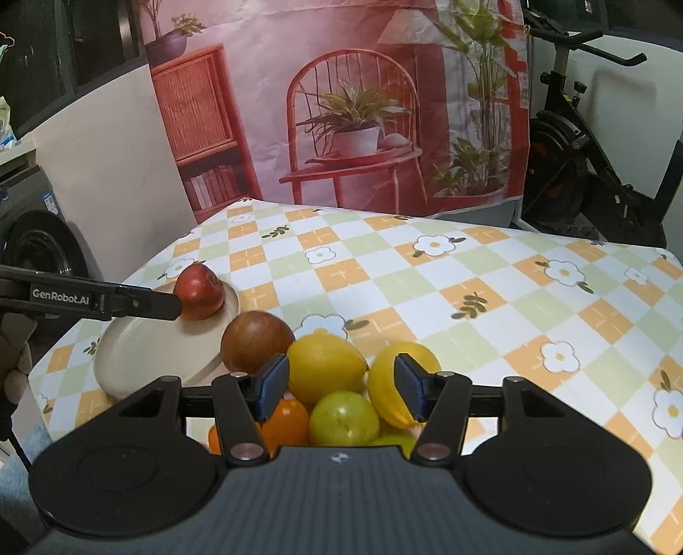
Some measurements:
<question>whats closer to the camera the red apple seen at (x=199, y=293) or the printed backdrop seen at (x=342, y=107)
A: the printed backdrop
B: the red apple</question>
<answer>B: the red apple</answer>
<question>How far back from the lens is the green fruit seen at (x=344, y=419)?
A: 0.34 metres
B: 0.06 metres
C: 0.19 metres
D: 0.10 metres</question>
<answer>C: 0.19 metres</answer>
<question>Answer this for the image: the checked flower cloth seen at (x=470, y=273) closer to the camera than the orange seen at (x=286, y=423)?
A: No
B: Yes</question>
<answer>A: No</answer>
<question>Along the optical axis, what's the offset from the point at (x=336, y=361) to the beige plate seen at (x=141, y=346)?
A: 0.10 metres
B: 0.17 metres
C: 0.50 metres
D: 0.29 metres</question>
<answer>A: 0.10 metres</answer>
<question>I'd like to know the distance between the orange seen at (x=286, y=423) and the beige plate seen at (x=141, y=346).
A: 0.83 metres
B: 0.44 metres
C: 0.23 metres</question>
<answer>C: 0.23 metres</answer>
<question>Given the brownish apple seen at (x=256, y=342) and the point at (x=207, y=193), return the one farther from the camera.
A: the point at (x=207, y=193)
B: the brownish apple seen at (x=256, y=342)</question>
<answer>A: the point at (x=207, y=193)</answer>
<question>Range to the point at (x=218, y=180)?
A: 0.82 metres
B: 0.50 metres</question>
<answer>A: 0.82 metres</answer>
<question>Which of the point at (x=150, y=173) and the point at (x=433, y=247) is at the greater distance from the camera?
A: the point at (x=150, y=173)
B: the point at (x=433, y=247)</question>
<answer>A: the point at (x=150, y=173)</answer>
